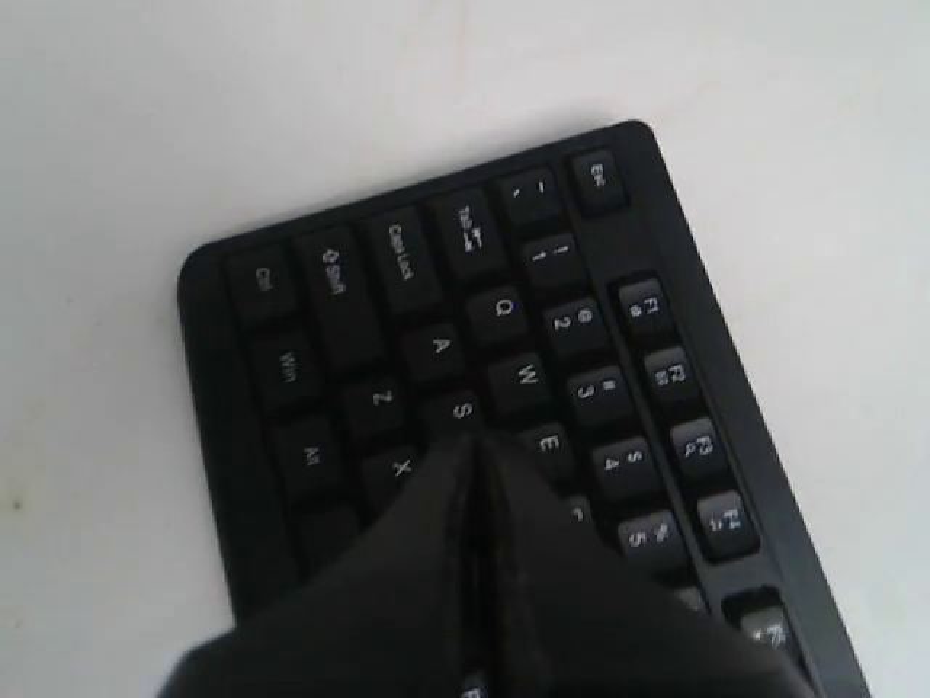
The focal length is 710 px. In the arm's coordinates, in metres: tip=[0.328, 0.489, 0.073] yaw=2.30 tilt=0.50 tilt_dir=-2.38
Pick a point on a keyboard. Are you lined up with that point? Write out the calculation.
Keyboard: at (525, 294)
Going straight down, the gripper lands at: (468, 482)
Gap right in the picture: about 0.014 m
Gap up in the picture: about 0.050 m
Picture right, in the arm's axes = (cos(yaw), sin(yaw)) = (cos(2.30), sin(2.30)) = (-0.666, 0.746)
Picture up, in the arm's axes = (-sin(yaw), cos(yaw)) = (-0.746, -0.666)
Move = gap right * picture right + gap up * picture up = 0.014 * (-0.666, 0.746) + 0.050 * (-0.746, -0.666) = (-0.047, -0.023) m
New position = tip + move = (0.328, 0.489) + (-0.047, -0.023) = (0.281, 0.466) m
Length of the move = sqrt((-0.047)^2 + (-0.023)^2) = 0.052 m
Lined up (within 0.02 m)? 0.052 >= 0.02, so no
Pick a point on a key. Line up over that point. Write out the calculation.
Key: at (327, 253)
Going straight down, the gripper lands at: (468, 482)
Gap right in the picture: about -0.038 m
Gap up in the picture: about 0.061 m
Picture right, in the arm's axes = (cos(yaw), sin(yaw)) = (cos(2.30), sin(2.30)) = (-0.666, 0.746)
Picture up, in the arm's axes = (-sin(yaw), cos(yaw)) = (-0.746, -0.666)
Move = gap right * picture right + gap up * picture up = -0.038 * (-0.666, 0.746) + 0.061 * (-0.746, -0.666) = (-0.020, -0.069) m
New position = tip + move = (0.328, 0.489) + (-0.020, -0.069) = (0.308, 0.420) m
Length of the move = sqrt((-0.020)^2 + (-0.069)^2) = 0.072 m
Lined up already (within 0.02 m)? 0.072 >= 0.02, so no
